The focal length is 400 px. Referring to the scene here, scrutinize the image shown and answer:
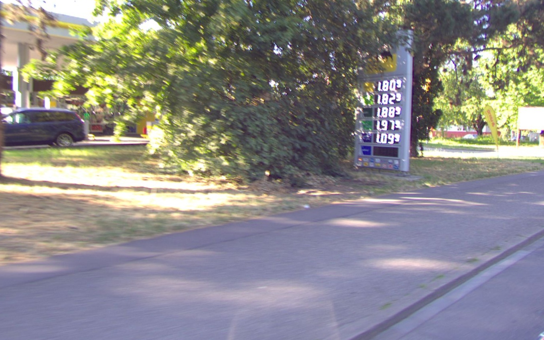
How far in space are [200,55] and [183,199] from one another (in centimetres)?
355

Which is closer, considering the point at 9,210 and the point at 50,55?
the point at 9,210

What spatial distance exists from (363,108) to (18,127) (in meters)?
11.9

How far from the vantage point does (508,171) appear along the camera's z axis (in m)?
14.1

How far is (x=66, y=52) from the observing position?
28.4 ft

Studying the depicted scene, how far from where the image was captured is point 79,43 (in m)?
8.93

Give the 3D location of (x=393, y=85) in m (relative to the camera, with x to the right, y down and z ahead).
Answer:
(3.59, -2.43, 12.06)

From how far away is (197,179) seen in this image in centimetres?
953

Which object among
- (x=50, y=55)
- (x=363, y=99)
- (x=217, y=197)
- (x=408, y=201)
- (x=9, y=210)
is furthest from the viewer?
(x=363, y=99)

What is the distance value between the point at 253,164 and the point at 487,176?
25.0 feet

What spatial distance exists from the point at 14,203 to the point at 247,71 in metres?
5.22

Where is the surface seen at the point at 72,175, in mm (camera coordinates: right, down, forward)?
(-4561, 143, 8724)

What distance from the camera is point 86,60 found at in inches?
344

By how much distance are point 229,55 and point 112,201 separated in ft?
13.3

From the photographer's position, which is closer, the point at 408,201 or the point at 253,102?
the point at 408,201

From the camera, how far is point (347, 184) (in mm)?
9975

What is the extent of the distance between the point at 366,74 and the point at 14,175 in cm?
1015

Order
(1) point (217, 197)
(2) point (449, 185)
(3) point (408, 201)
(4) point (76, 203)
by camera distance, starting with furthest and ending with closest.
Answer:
1. (2) point (449, 185)
2. (3) point (408, 201)
3. (1) point (217, 197)
4. (4) point (76, 203)

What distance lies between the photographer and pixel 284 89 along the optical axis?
10.1 metres

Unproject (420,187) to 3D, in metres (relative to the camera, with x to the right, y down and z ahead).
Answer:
(3.53, 0.38, 9.90)

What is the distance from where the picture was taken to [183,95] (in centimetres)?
784

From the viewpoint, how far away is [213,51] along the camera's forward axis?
344 inches

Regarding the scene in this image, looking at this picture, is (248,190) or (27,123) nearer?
(248,190)
